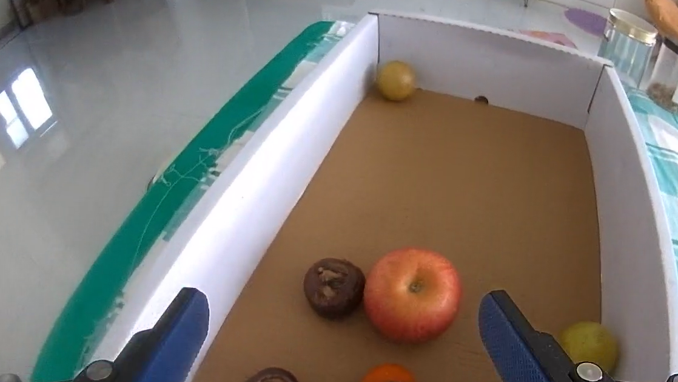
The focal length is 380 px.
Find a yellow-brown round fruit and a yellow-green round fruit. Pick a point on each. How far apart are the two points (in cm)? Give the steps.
Yellow-brown round fruit: pixel (396, 81), depth ≈ 42.6 cm
Yellow-green round fruit: pixel (592, 344), depth ≈ 19.4 cm
Offset across the image ≈ 25.3 cm
Depth offset = 42.6 - 19.4 = 23.2 cm
Distance = sqrt(offset across the image^2 + depth offset^2) = sqrt(25.3^2 + 23.2^2) = 34.3 cm
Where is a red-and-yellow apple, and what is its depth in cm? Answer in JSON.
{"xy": [413, 303], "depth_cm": 22.5}
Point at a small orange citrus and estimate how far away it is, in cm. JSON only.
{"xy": [377, 381], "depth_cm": 21.2}
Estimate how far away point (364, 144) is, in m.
0.391
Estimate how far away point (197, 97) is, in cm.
159.6
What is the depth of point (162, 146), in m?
1.397
